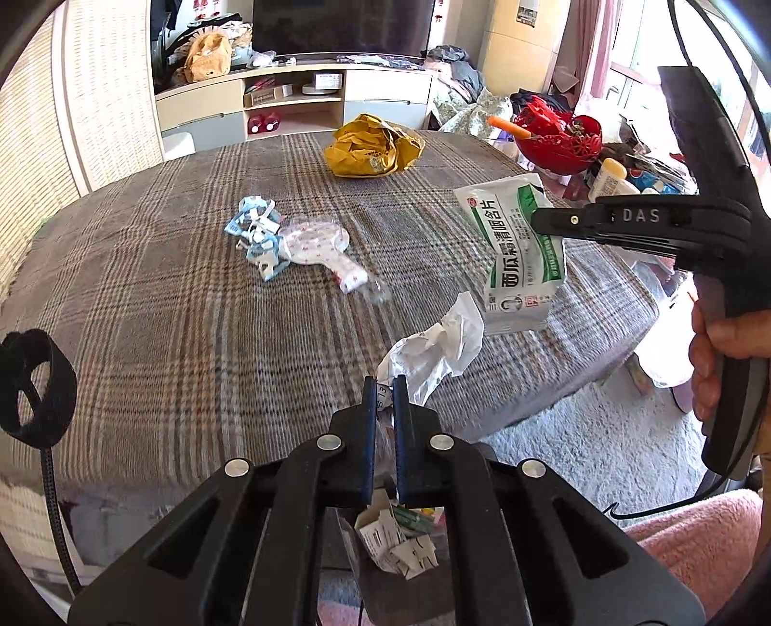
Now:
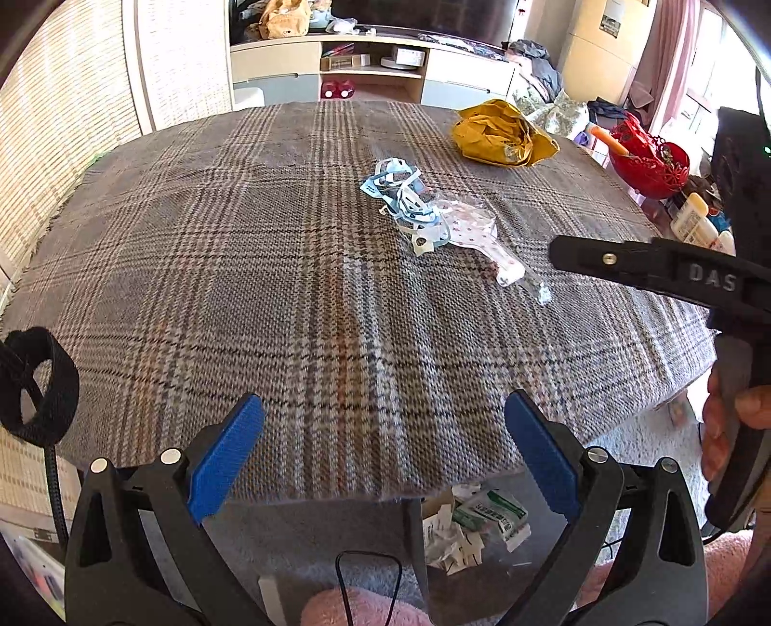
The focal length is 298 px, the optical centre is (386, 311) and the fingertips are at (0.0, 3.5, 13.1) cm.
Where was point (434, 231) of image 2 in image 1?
[272, 256]
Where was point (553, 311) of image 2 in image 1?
[401, 307]
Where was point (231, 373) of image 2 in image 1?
[130, 393]
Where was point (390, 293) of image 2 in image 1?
[239, 316]
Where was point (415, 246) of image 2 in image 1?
[261, 272]
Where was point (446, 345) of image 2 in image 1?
[281, 354]
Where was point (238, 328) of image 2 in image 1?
[135, 359]
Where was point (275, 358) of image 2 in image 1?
[157, 378]
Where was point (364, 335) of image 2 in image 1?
[214, 353]
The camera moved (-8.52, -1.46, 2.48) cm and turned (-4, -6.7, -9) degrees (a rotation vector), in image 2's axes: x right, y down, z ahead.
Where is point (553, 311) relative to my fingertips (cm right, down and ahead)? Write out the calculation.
In image 1: (401, 307)
Lens distortion: too large to triangulate
Estimated depth ≈ 19.6 cm
Right of the camera ≈ 12.4 cm
Down from the camera ≈ 0.0 cm
Offset = (right, down, depth) - fingertips = (12.4, 0.0, 19.6) - (0.0, 3.5, 13.1) = (12.4, -3.5, 6.5) cm
Between the fingers? no
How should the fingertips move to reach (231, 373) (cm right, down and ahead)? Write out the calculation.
In image 1: (130, 393)
Lens distortion: too large to triangulate
Estimated depth ≈ 14.7 cm
Right of the camera ≈ -8.6 cm
Down from the camera ≈ 3.5 cm
Offset = (right, down, depth) - fingertips = (-8.6, 3.5, 14.7) - (0.0, 3.5, 13.1) = (-8.6, 0.0, 1.6) cm
Between the fingers? no
